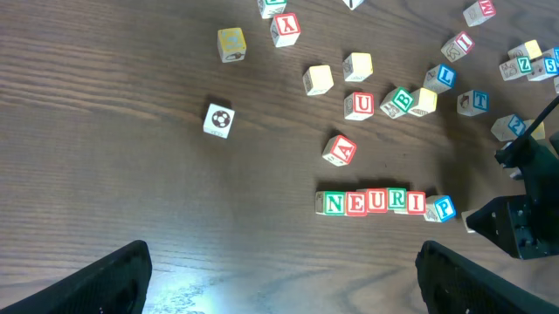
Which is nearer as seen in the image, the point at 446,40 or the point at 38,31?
the point at 38,31

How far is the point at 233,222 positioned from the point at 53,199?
19.9 centimetres

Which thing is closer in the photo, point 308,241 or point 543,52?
point 308,241

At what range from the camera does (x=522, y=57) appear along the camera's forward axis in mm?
477

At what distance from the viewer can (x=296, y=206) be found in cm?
37.5

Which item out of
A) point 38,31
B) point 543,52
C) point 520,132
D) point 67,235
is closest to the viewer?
point 67,235

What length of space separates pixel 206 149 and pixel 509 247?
365 millimetres

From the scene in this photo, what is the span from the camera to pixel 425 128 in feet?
1.458

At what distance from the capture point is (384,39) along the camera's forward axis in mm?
449

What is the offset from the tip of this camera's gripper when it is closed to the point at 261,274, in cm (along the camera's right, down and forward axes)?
(-2.4, 11.2, 25.7)

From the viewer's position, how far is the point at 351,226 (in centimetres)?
39.0

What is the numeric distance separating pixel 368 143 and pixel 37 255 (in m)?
0.422

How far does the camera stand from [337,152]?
0.368 meters

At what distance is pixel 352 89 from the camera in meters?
0.421

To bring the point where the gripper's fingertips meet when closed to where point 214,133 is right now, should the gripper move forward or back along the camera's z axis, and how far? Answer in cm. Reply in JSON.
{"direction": "forward", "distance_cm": 25.3}

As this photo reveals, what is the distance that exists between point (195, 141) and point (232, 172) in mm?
60

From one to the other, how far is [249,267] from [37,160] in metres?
0.269

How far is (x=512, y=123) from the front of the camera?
45.0cm

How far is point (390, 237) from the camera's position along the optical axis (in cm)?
40.3

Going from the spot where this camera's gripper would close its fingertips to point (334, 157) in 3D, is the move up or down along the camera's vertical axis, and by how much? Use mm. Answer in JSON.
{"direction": "up", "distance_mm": 34}

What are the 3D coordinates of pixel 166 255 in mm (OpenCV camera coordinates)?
(-134, 114, 328)

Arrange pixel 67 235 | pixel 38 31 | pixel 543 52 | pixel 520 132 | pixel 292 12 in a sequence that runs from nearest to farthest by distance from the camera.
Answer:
pixel 67 235 → pixel 38 31 → pixel 292 12 → pixel 520 132 → pixel 543 52

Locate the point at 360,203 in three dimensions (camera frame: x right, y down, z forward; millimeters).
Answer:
(101, 59, 365)

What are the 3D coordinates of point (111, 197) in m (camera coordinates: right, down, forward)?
(-0.195, 0.046, 0.322)

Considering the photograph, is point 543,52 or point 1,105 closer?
point 1,105

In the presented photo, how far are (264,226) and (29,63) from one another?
1.091ft

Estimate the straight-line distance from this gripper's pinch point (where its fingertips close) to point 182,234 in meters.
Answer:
0.274
